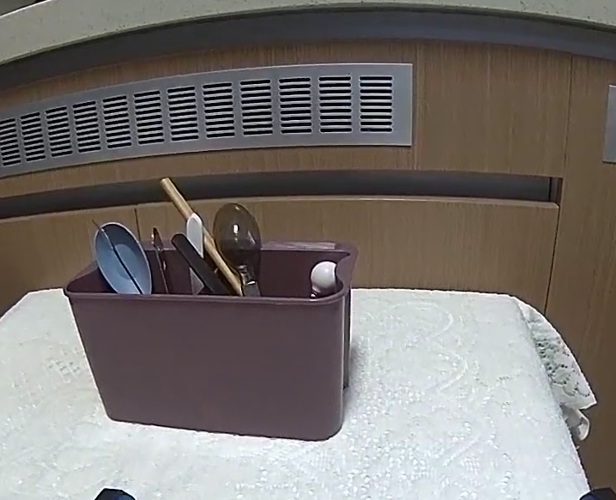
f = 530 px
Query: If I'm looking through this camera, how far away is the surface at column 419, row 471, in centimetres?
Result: Depth: 29.7 centimetres.
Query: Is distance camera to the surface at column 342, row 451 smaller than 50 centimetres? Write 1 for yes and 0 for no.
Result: 1
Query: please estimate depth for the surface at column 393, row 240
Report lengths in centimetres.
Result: That's 52.8 centimetres.
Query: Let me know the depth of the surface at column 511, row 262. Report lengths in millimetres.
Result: Around 517 millimetres.
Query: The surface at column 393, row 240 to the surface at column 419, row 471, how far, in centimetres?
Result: I get 27.3 centimetres.
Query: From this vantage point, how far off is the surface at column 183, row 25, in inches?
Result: It's roughly 18.7 inches from the lens.
